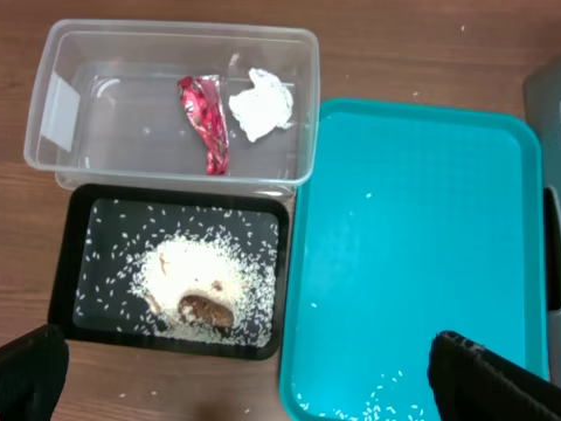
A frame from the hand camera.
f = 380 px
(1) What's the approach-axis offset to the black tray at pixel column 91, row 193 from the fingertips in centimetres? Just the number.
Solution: 37.0
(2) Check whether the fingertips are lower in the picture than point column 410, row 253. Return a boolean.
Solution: True
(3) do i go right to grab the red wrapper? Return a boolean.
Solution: False
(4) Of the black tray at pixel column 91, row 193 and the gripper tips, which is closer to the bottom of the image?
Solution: The gripper tips
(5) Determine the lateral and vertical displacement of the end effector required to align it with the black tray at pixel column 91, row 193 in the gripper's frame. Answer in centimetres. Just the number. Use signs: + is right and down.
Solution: [-20.0, 11.9]
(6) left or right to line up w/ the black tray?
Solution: left
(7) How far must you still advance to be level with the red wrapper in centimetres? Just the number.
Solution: 44.5
